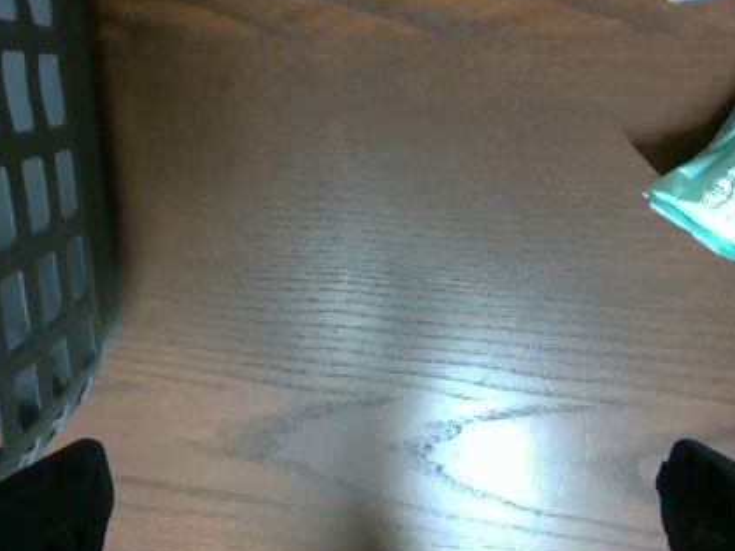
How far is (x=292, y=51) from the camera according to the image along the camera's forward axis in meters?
0.26

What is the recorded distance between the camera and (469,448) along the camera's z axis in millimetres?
311

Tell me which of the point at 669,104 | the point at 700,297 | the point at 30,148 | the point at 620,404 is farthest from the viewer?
the point at 620,404

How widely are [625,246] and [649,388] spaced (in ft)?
0.26

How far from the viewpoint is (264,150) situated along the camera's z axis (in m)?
0.27

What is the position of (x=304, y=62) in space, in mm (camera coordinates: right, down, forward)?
(-28, -96, 256)

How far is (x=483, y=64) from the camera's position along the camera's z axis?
0.810 feet

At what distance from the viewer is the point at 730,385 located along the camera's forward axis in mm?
282

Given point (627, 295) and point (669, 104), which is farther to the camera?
point (627, 295)

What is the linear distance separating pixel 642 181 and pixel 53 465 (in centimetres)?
25.2

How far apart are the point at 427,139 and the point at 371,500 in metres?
0.21

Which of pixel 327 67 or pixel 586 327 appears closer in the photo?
pixel 327 67

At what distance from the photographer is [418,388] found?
302mm

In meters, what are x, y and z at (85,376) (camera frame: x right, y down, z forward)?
(-0.127, 0.045, 0.258)

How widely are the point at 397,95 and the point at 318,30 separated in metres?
0.04

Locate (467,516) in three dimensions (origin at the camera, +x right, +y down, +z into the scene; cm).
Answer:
(5.8, 13.9, 32.6)

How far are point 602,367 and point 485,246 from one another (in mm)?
89

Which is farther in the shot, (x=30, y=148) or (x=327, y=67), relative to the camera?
(x=327, y=67)

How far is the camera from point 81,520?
9.0cm

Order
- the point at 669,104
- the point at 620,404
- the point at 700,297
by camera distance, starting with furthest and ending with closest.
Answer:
the point at 620,404 → the point at 700,297 → the point at 669,104

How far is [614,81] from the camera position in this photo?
0.24 meters

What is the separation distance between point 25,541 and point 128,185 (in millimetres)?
234

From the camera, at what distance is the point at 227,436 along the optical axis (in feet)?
1.07
